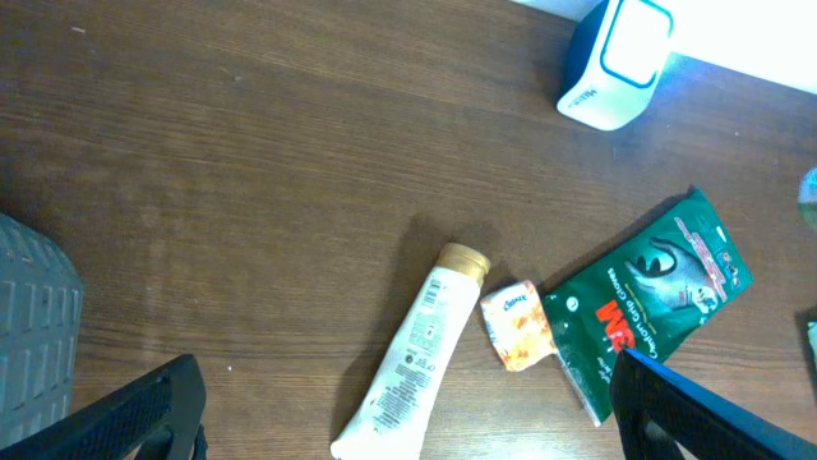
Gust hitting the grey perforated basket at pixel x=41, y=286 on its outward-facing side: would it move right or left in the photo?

Right

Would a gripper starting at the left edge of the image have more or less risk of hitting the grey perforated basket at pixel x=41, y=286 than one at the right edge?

More

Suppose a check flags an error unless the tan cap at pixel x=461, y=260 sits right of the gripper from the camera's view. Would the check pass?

Yes

